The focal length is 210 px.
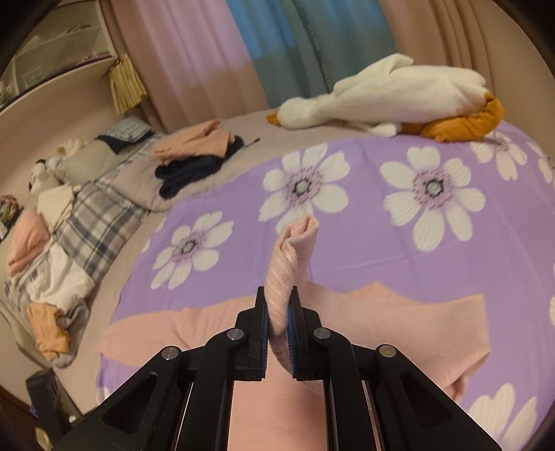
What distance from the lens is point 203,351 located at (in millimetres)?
69

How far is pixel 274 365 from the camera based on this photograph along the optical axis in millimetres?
247

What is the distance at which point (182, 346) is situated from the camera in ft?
1.00

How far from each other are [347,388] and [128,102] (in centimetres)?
172.0

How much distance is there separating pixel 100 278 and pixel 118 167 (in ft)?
1.97

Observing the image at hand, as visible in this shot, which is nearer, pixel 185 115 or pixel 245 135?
pixel 245 135

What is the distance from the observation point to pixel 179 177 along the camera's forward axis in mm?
658

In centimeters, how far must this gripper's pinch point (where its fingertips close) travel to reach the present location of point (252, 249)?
31.2

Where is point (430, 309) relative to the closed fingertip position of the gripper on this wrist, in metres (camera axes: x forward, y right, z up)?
(0.067, 0.181, -0.048)

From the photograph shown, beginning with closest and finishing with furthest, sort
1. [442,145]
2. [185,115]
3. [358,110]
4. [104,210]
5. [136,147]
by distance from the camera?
[442,145] < [358,110] < [104,210] < [136,147] < [185,115]

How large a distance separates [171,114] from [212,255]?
4.364 feet

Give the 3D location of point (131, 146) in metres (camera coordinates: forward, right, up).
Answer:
(0.969, -0.857, 0.543)

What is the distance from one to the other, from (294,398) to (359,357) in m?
0.20

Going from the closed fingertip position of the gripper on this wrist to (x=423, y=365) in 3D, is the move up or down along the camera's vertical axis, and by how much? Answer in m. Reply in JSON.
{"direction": "down", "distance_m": 0.106}

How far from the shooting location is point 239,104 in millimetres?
1146

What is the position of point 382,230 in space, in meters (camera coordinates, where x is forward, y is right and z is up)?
(0.349, 0.187, 0.015)

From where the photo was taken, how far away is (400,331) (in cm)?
20.4

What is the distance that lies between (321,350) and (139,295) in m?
0.54

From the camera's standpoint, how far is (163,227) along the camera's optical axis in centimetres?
63.5

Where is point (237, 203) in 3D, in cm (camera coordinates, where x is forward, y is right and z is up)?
(57.4, -10.8, 9.5)

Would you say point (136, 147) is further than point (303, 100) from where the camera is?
Yes

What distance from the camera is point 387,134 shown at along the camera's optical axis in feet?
1.51

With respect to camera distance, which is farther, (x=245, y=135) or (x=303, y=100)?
(x=245, y=135)

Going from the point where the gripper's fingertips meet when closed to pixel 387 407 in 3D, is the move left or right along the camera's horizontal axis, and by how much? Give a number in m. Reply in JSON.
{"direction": "right", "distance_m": 0.034}

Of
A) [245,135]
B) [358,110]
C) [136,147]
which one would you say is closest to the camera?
[358,110]

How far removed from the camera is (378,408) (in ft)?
0.16

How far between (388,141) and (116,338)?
82.2 centimetres
